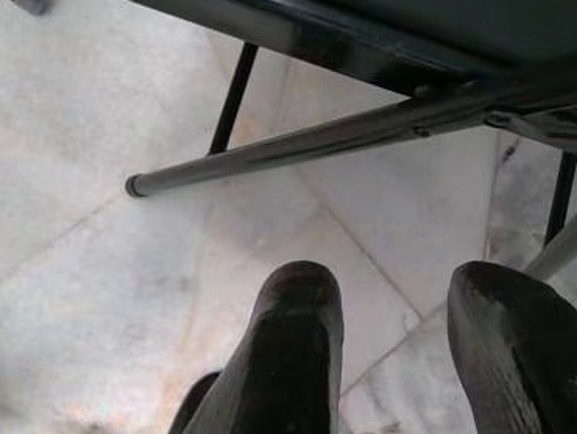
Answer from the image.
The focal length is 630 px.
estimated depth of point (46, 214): 68 cm
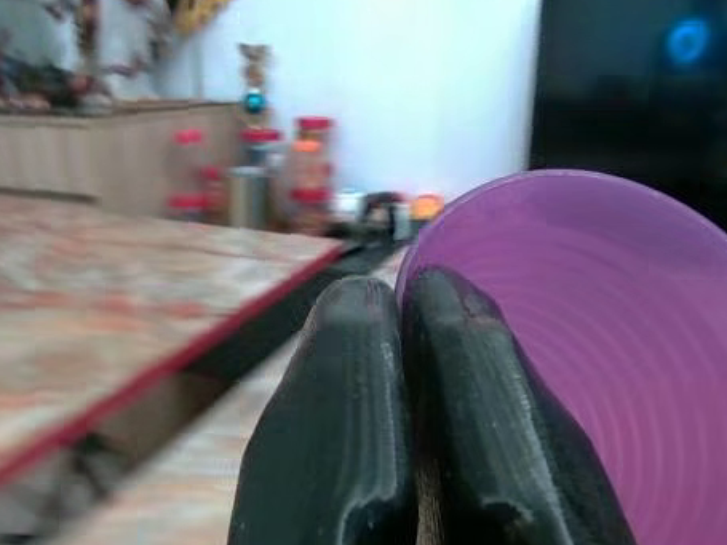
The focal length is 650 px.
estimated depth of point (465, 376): 7 cm
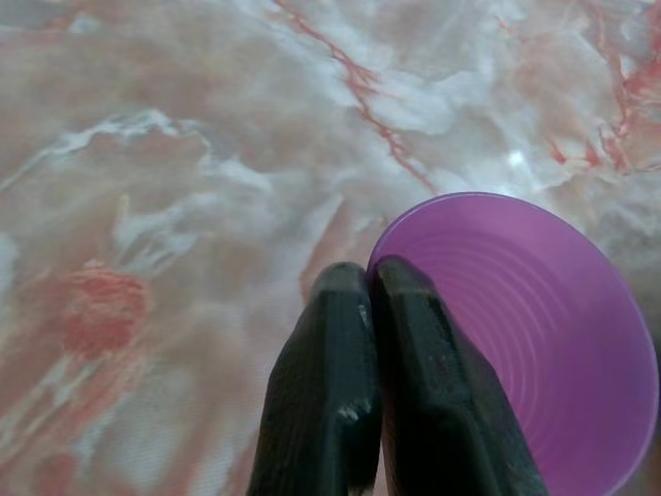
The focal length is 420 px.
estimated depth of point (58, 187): 19 cm
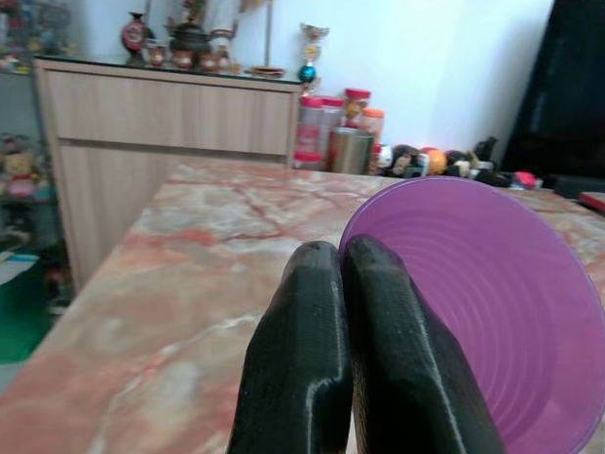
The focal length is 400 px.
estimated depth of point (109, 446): 24 cm
